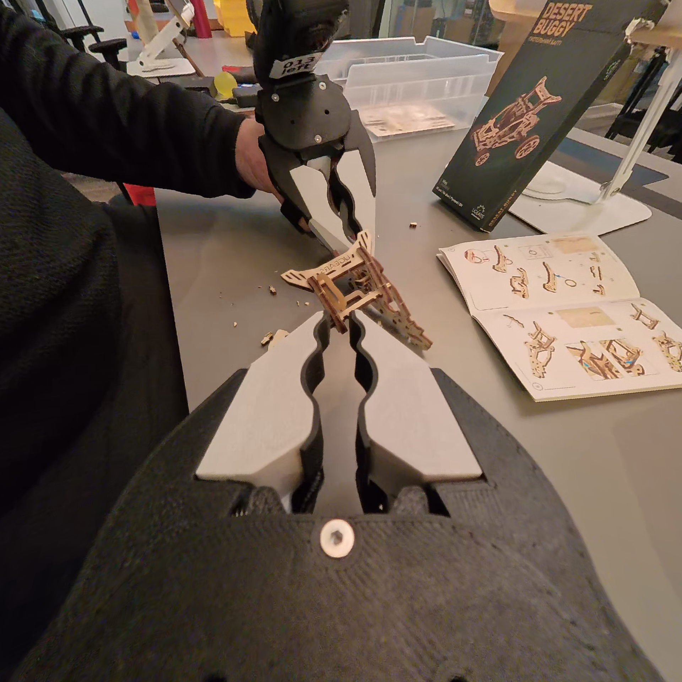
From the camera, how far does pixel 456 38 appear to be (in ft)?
13.723

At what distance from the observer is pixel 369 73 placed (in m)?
0.406

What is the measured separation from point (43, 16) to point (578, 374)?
6.573ft

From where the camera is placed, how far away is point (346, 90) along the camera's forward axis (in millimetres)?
412

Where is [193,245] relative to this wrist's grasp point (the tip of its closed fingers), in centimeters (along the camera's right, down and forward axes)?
(-15.7, -8.7, 15.2)

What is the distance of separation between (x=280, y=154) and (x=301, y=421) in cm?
23.4

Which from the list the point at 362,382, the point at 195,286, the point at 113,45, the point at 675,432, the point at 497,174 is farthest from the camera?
the point at 113,45

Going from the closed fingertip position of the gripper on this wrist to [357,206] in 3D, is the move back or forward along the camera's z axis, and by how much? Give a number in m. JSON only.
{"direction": "forward", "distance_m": 0.092}

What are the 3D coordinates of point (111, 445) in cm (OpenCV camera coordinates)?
(-14.5, 6.6, 18.0)

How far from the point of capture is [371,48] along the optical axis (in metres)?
0.553

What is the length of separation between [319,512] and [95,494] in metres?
0.131

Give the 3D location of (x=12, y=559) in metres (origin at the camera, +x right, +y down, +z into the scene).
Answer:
(-0.169, 0.113, 0.147)

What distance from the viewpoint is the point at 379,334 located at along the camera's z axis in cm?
11.3

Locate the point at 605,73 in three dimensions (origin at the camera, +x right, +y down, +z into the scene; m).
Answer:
(0.213, -0.216, 0.231)

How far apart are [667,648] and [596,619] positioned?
16.0 cm

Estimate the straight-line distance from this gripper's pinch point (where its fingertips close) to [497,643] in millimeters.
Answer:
128

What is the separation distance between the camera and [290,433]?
0.237ft

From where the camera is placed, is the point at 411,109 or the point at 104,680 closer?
the point at 104,680

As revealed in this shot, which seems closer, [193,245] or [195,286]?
[195,286]

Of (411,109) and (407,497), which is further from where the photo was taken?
(411,109)

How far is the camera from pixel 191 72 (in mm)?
779

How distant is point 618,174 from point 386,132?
34.4 centimetres

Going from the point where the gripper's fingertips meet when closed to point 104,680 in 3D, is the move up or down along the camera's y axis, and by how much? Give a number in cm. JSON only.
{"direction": "down", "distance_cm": 5.8}

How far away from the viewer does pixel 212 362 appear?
0.214 meters

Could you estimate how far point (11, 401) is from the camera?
14.6 centimetres

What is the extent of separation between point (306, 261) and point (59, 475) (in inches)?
9.39

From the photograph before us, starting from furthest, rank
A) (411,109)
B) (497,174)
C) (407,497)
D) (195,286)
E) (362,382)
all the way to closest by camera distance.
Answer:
(411,109) → (497,174) → (195,286) → (362,382) → (407,497)
